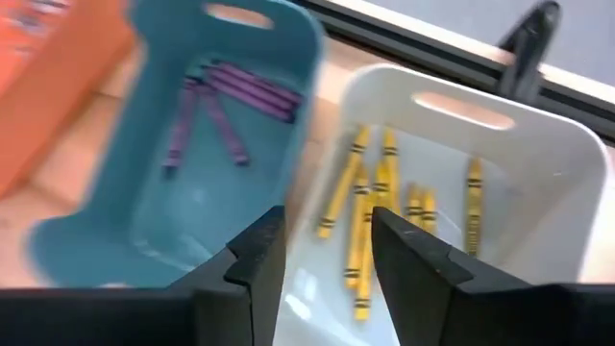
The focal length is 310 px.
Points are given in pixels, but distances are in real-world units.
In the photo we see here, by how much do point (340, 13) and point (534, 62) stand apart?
14.6 centimetres

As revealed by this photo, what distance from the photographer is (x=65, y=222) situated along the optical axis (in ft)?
0.67

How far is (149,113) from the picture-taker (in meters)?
0.25

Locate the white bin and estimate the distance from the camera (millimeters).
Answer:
[538,126], 167 millimeters

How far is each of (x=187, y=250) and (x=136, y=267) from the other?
0.04 m

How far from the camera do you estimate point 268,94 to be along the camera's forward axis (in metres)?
0.26

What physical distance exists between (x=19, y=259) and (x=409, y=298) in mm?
343

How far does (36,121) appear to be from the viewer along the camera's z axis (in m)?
0.25

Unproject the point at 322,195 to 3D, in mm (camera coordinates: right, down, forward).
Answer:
(13, 19, 244)

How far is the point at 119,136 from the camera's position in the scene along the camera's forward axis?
0.23m

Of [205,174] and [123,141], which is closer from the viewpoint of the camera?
[123,141]

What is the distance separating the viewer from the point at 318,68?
0.582 ft

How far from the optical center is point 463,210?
0.23 meters

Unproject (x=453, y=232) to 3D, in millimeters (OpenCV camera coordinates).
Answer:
(107, 44, 226)

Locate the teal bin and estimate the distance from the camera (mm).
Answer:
(145,221), 258 mm

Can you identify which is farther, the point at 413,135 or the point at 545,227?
the point at 413,135

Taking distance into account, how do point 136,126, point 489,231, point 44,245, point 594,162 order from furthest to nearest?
1. point 136,126
2. point 489,231
3. point 44,245
4. point 594,162

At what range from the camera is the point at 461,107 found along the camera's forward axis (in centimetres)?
19.5

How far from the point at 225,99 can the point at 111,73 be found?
0.12 meters
